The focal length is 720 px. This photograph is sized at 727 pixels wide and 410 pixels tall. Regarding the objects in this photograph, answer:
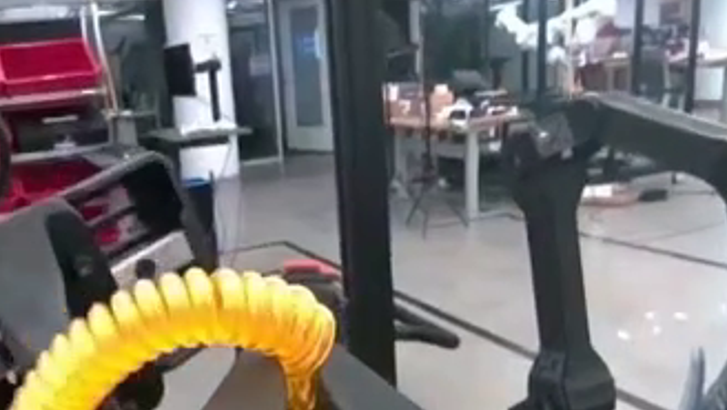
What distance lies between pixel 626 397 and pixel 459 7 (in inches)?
150.60

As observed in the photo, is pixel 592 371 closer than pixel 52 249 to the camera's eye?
No

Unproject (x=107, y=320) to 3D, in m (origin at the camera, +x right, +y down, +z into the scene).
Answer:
(-0.035, 0.016, 0.093)

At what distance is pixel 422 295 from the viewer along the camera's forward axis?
403.8 cm

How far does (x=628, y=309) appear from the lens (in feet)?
12.585

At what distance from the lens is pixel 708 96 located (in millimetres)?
5743

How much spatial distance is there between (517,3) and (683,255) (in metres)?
2.322

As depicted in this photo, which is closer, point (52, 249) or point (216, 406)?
point (216, 406)

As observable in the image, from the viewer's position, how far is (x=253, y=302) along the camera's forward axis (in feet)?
0.311

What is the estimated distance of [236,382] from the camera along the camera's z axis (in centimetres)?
8.7

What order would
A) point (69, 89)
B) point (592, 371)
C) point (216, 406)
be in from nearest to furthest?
point (216, 406) → point (592, 371) → point (69, 89)

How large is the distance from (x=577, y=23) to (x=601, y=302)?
269.4cm

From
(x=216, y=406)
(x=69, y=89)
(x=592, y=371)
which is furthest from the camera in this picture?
(x=69, y=89)

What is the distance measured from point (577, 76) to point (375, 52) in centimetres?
554.9

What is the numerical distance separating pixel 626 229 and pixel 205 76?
3.120 m

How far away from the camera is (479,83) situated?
5933 millimetres

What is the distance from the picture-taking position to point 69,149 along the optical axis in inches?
159.38

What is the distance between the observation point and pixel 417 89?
5.999 metres

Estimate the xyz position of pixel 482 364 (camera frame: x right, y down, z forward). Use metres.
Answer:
(0.496, 0.696, 3.212)

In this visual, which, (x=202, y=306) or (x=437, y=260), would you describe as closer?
(x=202, y=306)

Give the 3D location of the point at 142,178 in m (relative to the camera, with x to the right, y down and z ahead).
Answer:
(-0.063, -0.008, 0.199)

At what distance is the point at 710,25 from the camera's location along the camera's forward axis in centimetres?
584.7

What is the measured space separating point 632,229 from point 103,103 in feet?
12.020
